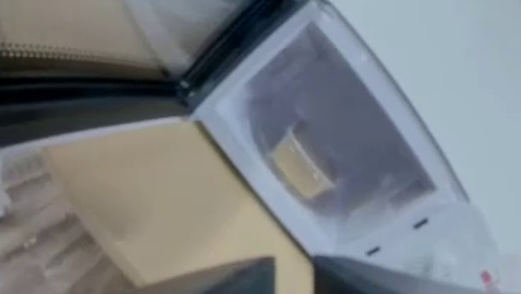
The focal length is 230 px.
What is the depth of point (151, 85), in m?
0.20
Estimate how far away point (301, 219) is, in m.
0.32
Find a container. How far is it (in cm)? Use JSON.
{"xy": [297, 165], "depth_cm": 32.0}
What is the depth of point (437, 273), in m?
0.24
